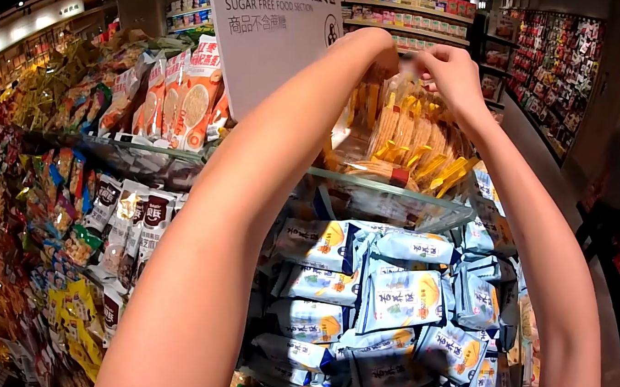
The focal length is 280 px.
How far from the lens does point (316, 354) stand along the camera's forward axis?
0.235m

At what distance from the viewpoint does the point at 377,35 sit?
248mm

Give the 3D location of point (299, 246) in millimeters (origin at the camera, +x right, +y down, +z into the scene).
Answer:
(-9, 48, 251)

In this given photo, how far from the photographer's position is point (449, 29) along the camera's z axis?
1.954 m

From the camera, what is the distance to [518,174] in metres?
0.190

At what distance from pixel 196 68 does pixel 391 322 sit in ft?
1.162

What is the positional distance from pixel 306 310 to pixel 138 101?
16.65 inches

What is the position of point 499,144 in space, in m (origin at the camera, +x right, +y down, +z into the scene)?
(0.165, -0.046, 0.204)

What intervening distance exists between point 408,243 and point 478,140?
0.118 metres

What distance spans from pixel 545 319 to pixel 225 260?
242 mm

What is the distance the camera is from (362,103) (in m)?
0.382

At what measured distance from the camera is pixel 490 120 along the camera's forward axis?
0.214 metres

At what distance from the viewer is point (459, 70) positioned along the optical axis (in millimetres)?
237

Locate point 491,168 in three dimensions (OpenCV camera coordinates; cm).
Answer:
(16.3, -2.5, 21.6)

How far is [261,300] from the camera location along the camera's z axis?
0.281m

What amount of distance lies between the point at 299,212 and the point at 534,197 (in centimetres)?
23.0

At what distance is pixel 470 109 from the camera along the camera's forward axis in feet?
0.732

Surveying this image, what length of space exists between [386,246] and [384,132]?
0.119 metres
